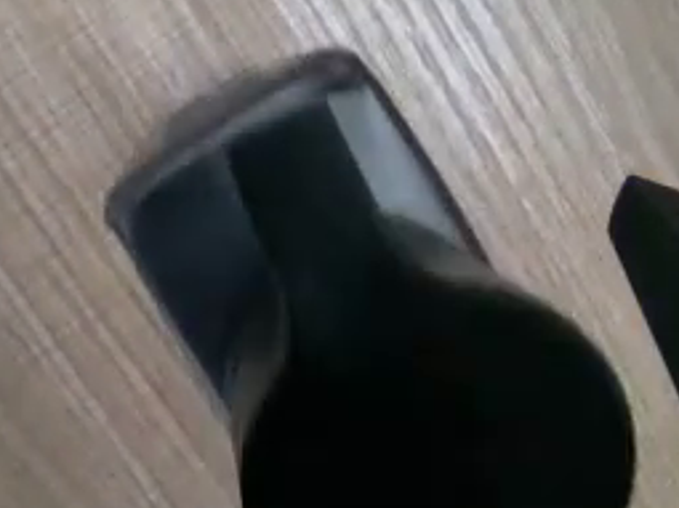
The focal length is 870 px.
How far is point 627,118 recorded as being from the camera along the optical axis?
0.202 metres

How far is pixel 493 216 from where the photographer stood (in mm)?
200

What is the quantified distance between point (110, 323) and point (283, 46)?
0.071 m

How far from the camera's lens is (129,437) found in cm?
19.4

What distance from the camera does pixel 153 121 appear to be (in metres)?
0.183

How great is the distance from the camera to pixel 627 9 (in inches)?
7.77

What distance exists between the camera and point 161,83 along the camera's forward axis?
0.182 meters

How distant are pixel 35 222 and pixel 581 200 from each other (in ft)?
0.393

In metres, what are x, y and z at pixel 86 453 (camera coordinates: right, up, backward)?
(-0.058, -0.046, -0.193)

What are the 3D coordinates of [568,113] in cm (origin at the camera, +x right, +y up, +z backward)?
(4.9, 3.1, -19.9)

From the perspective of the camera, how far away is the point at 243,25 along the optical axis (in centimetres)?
18.3

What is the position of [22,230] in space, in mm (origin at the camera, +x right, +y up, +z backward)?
(-68, 5, -182)

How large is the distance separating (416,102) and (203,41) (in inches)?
1.87

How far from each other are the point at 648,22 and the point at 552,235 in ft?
0.161

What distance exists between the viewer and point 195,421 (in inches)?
7.74

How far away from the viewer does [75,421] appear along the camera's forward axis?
0.628ft
